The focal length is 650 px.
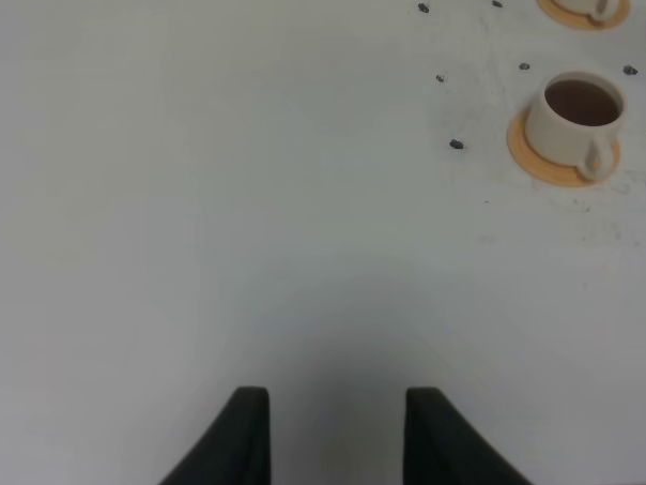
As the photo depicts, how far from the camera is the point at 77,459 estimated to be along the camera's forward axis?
0.792ft

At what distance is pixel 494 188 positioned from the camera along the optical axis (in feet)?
1.074

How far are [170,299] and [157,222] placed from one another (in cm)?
4.4

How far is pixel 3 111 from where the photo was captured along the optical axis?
35.0 centimetres

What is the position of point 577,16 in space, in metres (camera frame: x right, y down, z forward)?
(0.159, -0.141, 0.412)

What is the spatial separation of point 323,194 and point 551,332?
12.4 cm

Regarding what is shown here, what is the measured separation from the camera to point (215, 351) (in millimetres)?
269

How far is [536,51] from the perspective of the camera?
393 millimetres

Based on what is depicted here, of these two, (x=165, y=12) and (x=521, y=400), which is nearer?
(x=521, y=400)

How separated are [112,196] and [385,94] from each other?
0.518 ft

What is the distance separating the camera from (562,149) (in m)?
0.324

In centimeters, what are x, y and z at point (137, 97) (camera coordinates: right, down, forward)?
(-10.1, -7.9, 35.9)

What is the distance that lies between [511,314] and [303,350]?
0.093 meters

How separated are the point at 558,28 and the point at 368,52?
122 mm

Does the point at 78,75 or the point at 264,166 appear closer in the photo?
the point at 264,166

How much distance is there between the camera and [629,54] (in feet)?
1.297

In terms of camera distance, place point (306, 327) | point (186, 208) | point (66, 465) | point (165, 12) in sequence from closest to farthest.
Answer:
point (66, 465)
point (306, 327)
point (186, 208)
point (165, 12)

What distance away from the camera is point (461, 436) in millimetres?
99

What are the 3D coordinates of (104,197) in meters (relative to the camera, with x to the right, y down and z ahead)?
(-0.106, -0.022, 0.316)

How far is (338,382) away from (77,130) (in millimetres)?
195

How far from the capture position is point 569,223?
316 mm

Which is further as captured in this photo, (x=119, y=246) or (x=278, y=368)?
(x=119, y=246)

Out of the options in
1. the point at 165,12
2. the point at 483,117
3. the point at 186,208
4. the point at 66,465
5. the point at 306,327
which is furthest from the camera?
the point at 165,12
